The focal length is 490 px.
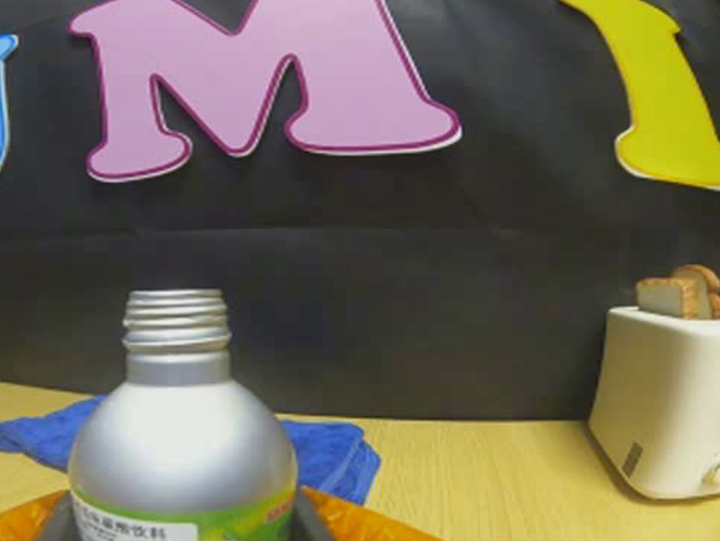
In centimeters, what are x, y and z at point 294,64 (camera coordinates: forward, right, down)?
(41.4, -4.5, -22.1)

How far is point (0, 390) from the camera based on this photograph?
514 millimetres

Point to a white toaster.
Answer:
(692,402)

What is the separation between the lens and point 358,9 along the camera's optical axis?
0.399m

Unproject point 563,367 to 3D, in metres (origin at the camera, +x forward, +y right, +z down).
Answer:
(0.449, 0.216, 0.099)

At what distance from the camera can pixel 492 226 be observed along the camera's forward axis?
1.409ft

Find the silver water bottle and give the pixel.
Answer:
(180,520)

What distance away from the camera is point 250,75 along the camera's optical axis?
41.6 centimetres

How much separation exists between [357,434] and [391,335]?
4.74 inches

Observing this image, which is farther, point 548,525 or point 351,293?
point 351,293

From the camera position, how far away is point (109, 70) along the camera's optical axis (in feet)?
1.379

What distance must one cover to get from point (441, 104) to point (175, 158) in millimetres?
263

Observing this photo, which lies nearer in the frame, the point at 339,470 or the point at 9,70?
the point at 339,470

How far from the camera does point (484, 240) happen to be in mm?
433

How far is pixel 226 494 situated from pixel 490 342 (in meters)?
0.391

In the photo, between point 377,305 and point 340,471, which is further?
point 377,305

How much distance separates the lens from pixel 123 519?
86mm

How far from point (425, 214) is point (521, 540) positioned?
0.306 meters

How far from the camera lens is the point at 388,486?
1.076 ft
